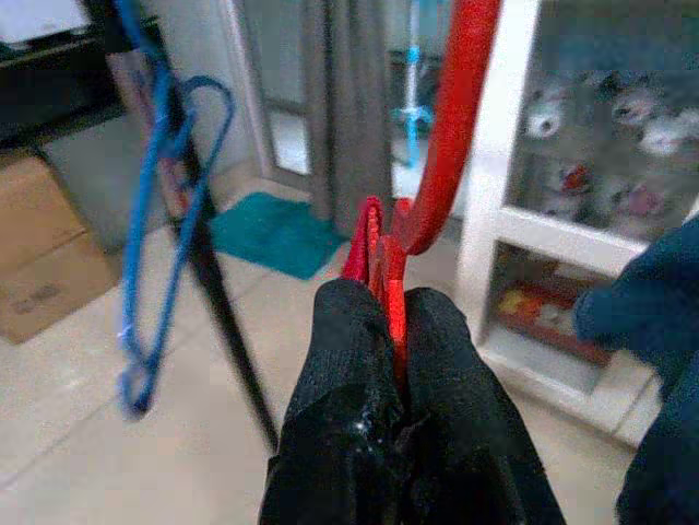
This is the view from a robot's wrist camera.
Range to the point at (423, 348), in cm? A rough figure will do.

About 7 cm

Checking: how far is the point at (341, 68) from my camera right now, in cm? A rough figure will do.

About 102 cm

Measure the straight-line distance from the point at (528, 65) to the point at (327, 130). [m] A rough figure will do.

About 0.64 m

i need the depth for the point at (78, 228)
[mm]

About 1260 mm

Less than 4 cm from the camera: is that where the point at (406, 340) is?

No

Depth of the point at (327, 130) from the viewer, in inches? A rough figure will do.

About 45 in

